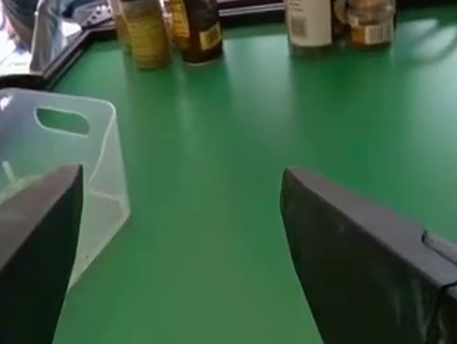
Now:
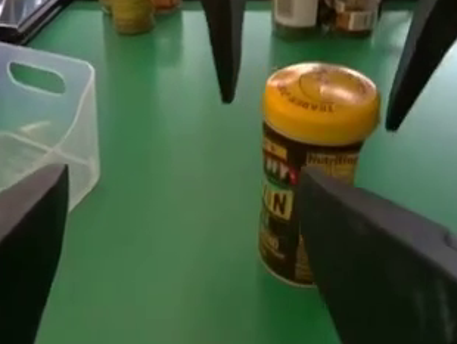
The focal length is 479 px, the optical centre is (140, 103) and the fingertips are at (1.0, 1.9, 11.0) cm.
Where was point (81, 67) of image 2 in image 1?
[103, 106]
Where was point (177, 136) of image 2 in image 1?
[202, 165]
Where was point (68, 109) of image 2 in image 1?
[93, 149]
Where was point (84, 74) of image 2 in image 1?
[106, 113]
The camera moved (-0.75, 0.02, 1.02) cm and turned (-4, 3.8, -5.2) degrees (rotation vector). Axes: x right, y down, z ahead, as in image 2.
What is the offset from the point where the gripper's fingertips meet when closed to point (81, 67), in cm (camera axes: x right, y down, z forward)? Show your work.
In image 1: (103, 106)
Lens distortion: small
Corrected for the turn = (103, 106) rotated by (4, -3.8, 5.2) degrees = (72, 68)
Parallax in x = 72 - 81 = -9 px, too small to triangulate
Depth ≈ 30.7 cm
Right of the camera = (x - centre x) · depth / focal length = (81 - 140) · 30.7 / 479 = -3.8 cm
Down from the camera = (y - centre y) · depth / focal length = (67 - 103) · 30.7 / 479 = -2.3 cm
From the fingertips = (right, down, depth) - fingertips = (-3.8, -2.3, 30.7) - (1.0, 1.9, 11.0) = (-4.8, -4.2, 19.7) cm
Between the fingers? no
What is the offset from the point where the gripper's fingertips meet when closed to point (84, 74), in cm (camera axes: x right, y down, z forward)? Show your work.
In image 1: (106, 113)
Lens distortion: small
Corrected for the turn = (106, 113) rotated by (4, -3.8, 5.2) degrees = (75, 75)
Parallax in x = 75 - 84 = -9 px, too small to triangulate
Depth ≈ 30.8 cm
Right of the camera = (x - centre x) · depth / focal length = (84 - 140) · 30.8 / 479 = -3.6 cm
Down from the camera = (y - centre y) · depth / focal length = (74 - 103) · 30.8 / 479 = -1.9 cm
From the fingertips = (right, down, depth) - fingertips = (-3.6, -1.9, 30.8) - (1.0, 1.9, 11.0) = (-4.6, -3.8, 19.8) cm
Between the fingers? no
